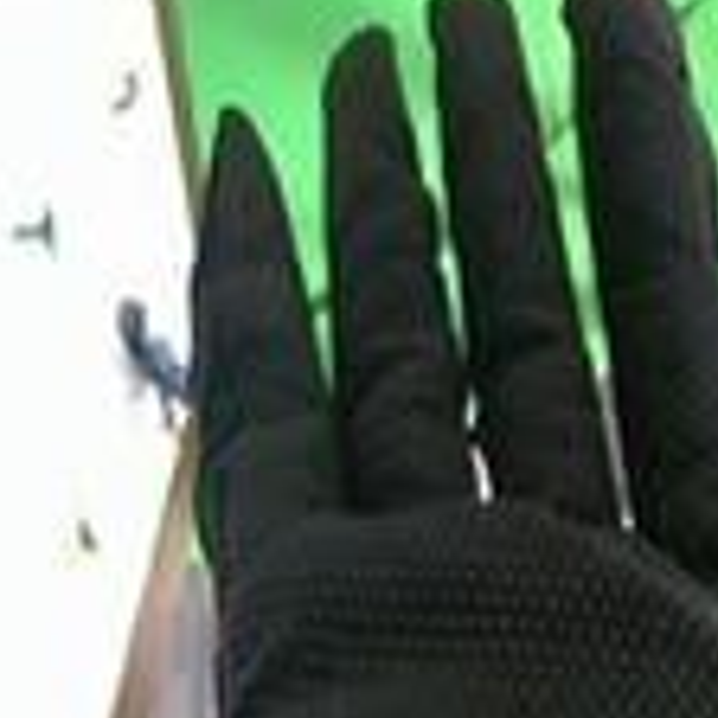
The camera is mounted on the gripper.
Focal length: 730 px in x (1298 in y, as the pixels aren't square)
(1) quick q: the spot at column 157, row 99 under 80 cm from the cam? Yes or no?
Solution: yes
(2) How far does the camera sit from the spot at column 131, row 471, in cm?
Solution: Approximately 38.7 cm.
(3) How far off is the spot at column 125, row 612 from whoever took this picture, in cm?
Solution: That's 36.0 cm.
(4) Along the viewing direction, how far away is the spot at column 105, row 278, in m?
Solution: The spot at column 105, row 278 sits about 0.379 m away.
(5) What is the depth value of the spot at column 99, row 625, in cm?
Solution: I'd say 33.3 cm.
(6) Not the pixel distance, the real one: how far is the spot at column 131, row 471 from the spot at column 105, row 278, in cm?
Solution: Close to 5.6 cm.
